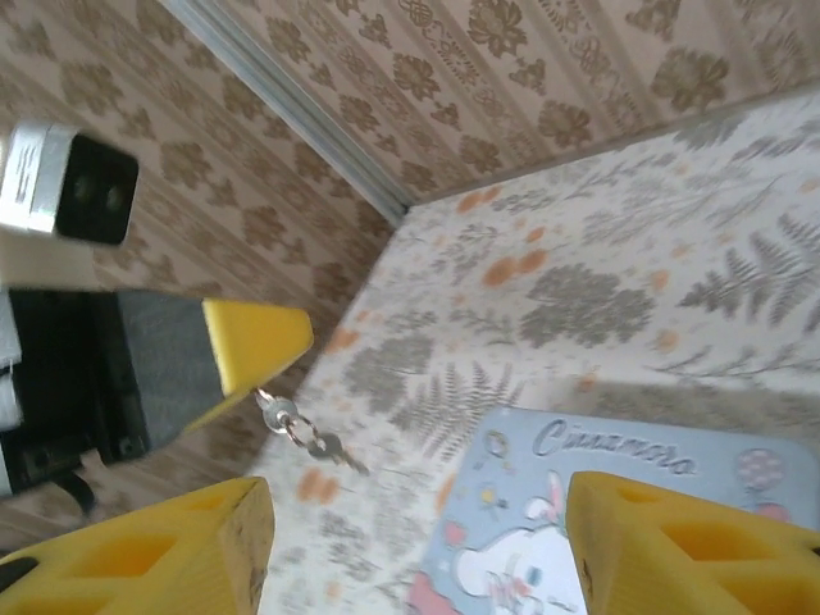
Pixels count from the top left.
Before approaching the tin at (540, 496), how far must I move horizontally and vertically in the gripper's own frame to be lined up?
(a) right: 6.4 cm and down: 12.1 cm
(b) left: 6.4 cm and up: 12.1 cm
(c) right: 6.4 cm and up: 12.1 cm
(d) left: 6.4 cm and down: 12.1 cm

a

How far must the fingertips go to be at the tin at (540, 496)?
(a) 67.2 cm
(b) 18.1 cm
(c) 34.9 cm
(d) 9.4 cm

b

